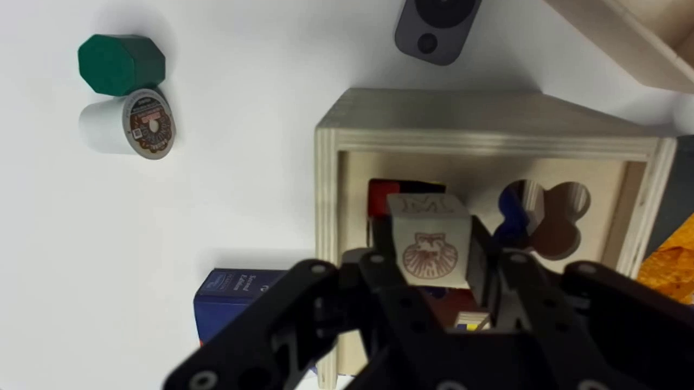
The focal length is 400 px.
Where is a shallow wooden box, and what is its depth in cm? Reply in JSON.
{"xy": [475, 141], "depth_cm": 15.6}
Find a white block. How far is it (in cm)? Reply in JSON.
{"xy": [432, 221], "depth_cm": 15.0}
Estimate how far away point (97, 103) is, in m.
0.309
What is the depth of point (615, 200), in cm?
16.9
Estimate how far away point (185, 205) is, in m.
0.337
